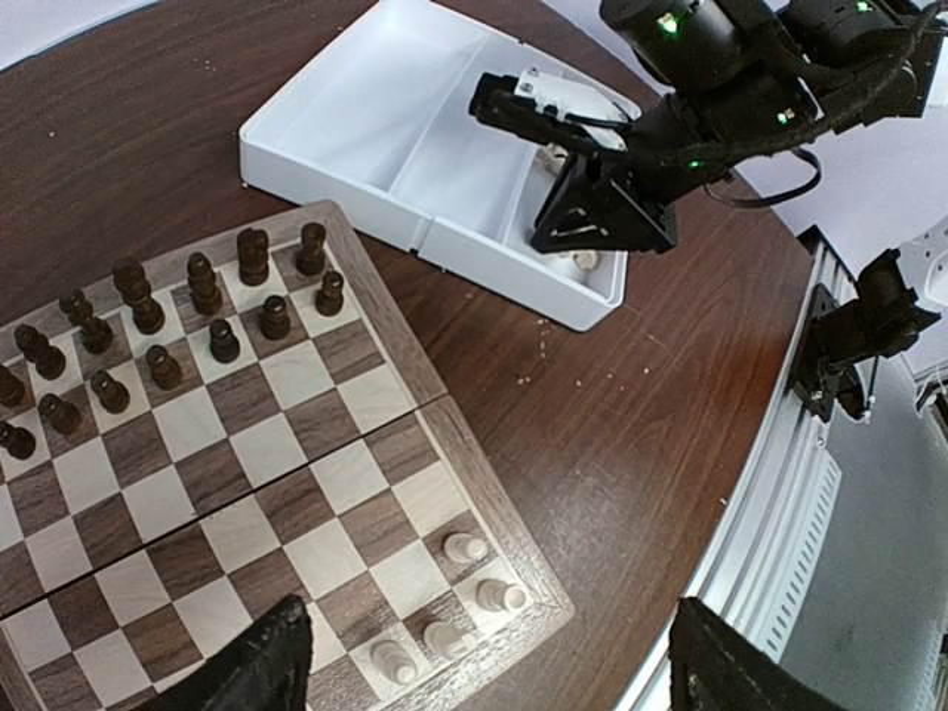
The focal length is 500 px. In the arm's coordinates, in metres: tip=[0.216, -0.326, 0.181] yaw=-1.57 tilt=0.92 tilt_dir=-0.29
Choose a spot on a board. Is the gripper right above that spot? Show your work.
Board: pixel (295, 489)
Going straight down, the gripper lands at: (382, 602)
Error right in the picture ~ -0.046 m
Error up in the picture ~ 0.050 m
Picture right, in the arm's axes = (cos(yaw), sin(yaw)) = (cos(-1.57), sin(-1.57)) = (0.001, -1.000)
Picture up, in the arm's axes = (-sin(yaw), cos(yaw)) = (1.000, 0.001)
Move = error right * picture right + error up * picture up = -0.046 * (0.001, -1.000) + 0.050 * (1.000, 0.001) = (0.050, 0.046) m
New position = tip + move = (0.216, -0.326) + (0.050, 0.046) = (0.266, -0.280) m
Length of the move = sqrt(0.050**2 + 0.046**2) = 0.068 m
Lined up (within 0.02 m)? 0.068 >= 0.02, so no
